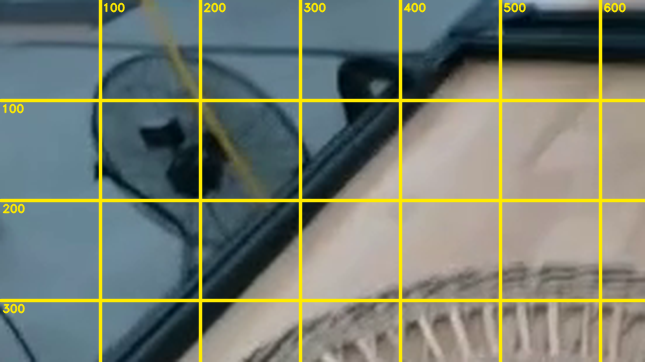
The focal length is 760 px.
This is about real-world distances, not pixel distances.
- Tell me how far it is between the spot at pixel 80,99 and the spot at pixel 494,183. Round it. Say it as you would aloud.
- Ten feet.
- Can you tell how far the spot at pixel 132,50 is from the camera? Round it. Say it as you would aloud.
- Twelve feet.
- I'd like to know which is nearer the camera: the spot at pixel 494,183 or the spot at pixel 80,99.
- The spot at pixel 494,183.
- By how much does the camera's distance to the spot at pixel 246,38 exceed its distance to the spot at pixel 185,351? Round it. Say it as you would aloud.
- Ten feet.
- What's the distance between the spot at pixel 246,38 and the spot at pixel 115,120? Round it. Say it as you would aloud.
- Six feet.
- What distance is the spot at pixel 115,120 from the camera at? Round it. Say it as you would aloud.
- Six feet.
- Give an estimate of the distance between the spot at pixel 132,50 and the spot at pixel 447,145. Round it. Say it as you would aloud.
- Eleven feet.
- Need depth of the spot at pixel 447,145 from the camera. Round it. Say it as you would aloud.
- Two feet.
